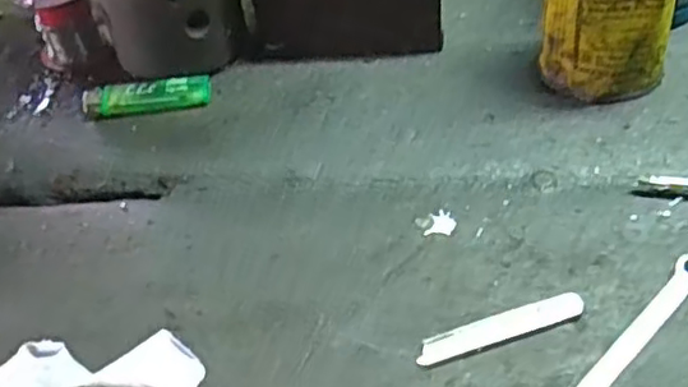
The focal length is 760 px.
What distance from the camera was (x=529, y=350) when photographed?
13.34 inches

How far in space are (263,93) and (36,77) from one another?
168 mm

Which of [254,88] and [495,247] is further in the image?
[254,88]

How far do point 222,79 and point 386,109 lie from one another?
11.5cm

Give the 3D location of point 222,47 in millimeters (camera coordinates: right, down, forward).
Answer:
(-79, -96, 500)

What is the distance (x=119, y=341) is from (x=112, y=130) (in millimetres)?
159

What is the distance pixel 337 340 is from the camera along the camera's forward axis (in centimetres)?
36.1

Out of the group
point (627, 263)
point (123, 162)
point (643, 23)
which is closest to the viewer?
point (627, 263)

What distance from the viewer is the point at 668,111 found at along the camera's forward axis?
434 mm

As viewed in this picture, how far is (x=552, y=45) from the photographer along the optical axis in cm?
44.0

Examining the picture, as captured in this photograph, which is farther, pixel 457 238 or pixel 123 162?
pixel 123 162

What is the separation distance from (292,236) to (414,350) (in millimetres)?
97

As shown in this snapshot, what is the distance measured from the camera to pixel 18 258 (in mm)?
419

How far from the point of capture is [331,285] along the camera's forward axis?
38.2cm

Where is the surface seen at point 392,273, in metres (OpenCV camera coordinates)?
(0.024, 0.040, 0.378)

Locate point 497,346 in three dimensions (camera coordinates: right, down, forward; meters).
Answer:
(0.069, 0.069, 0.342)

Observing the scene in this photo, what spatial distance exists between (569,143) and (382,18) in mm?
148

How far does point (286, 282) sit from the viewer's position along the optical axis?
38.7 centimetres

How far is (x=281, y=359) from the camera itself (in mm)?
359

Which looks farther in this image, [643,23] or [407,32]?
[407,32]

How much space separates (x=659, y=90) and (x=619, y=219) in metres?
0.110

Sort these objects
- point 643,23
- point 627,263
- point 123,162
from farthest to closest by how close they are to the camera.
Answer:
1. point 123,162
2. point 643,23
3. point 627,263

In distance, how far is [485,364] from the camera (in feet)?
1.105
